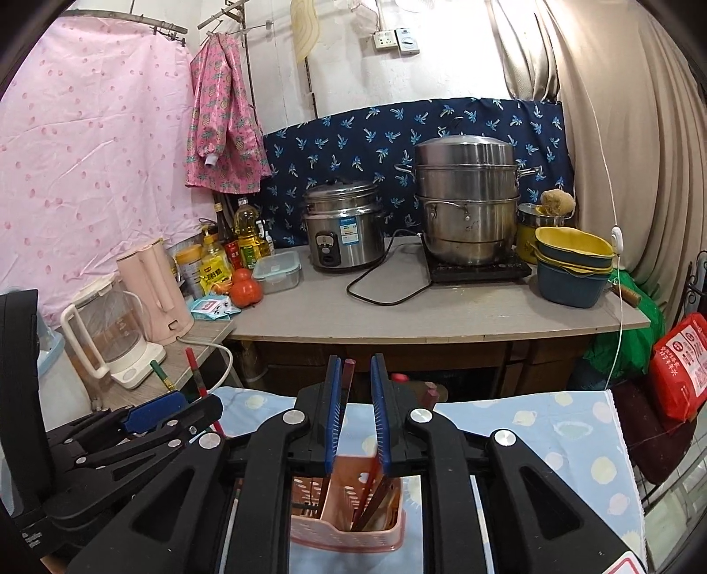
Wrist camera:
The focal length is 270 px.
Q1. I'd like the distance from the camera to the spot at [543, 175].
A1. approx. 70.9 centimeters

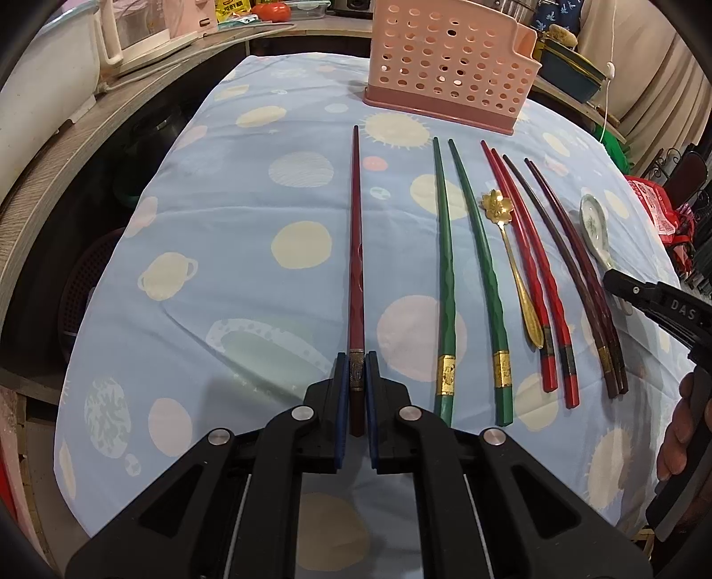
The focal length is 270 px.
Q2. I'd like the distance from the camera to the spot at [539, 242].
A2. approx. 16.8 centimeters

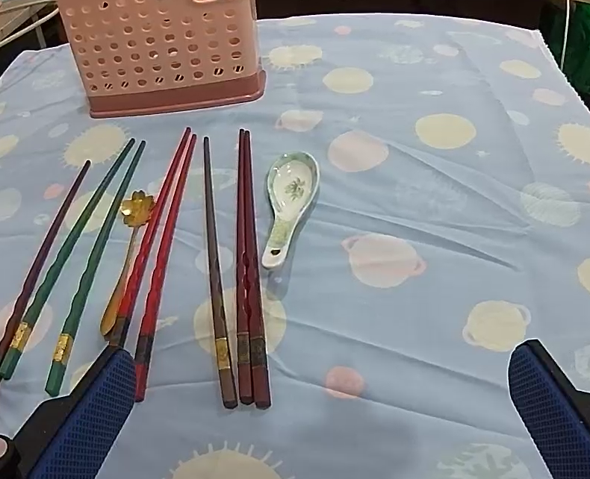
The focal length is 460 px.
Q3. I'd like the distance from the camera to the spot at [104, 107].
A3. approx. 43.1 centimeters

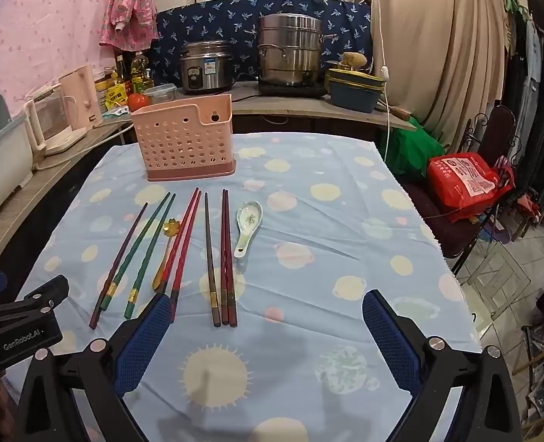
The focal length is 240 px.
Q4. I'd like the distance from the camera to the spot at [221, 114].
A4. approx. 41.6 centimeters

